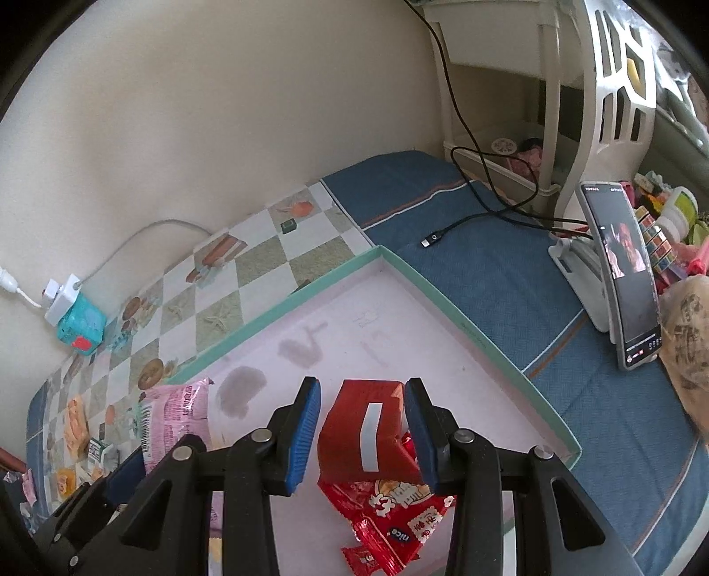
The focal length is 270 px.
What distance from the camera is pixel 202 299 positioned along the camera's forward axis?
11.56 inches

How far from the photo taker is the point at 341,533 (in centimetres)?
13.5

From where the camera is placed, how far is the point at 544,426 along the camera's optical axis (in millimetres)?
137

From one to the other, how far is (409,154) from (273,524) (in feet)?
1.65

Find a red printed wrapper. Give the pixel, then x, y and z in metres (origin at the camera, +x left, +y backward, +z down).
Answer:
[399, 501], at (-0.020, -0.111, 0.094)

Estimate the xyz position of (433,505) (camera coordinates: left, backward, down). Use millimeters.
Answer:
(-36, -105, 94)

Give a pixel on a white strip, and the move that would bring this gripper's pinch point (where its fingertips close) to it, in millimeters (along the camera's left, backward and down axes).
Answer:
[368, 430], offset (-3, 2, 23)

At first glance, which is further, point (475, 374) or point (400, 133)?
point (400, 133)

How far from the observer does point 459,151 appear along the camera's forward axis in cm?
36.8

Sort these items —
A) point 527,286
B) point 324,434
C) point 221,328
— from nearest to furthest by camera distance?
point 324,434, point 527,286, point 221,328

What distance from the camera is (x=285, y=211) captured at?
1.133 feet

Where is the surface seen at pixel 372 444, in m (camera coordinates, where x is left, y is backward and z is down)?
(-0.006, -0.120, 0.063)

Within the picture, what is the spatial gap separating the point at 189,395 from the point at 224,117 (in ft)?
1.15

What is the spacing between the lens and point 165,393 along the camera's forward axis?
0.430 feet

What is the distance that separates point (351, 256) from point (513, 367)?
7.37 inches

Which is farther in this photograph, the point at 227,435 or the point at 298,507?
the point at 227,435

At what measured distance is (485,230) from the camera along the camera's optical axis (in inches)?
10.28

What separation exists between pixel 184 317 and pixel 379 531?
1.006 ft

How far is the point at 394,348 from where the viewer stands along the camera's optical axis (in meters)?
0.21
